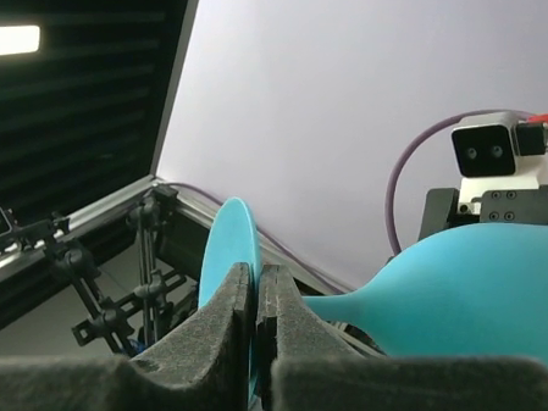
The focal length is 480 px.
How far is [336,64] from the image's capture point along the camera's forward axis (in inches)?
30.75

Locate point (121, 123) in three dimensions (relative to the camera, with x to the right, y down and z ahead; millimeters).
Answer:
(-829, -445, 2627)

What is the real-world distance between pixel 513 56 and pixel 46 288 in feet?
8.309

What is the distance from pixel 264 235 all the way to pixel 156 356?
892 millimetres

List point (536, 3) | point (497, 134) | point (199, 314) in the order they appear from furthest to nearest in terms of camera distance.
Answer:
1. point (536, 3)
2. point (497, 134)
3. point (199, 314)

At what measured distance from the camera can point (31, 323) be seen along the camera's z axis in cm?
249.6

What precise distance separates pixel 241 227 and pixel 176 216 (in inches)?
32.82

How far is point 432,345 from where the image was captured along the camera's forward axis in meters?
0.170

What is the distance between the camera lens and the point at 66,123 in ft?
7.629

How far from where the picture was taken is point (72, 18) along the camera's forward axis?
1964mm

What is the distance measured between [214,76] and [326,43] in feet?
0.736

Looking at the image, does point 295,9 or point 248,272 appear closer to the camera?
point 248,272

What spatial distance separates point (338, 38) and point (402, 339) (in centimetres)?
67.1

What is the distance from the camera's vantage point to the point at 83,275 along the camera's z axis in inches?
28.51

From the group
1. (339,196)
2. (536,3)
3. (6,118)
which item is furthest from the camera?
(6,118)

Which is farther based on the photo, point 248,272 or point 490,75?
point 490,75

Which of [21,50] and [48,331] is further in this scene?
[48,331]

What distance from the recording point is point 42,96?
82.88 inches

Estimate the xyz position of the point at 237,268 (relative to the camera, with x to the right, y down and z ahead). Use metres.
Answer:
(-0.010, 0.018, 0.134)

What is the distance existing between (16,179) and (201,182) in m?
1.584

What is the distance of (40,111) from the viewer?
2131 millimetres

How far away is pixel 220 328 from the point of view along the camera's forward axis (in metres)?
0.090

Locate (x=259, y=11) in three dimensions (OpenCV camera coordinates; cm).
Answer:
(-2.4, -32.3, 80.3)
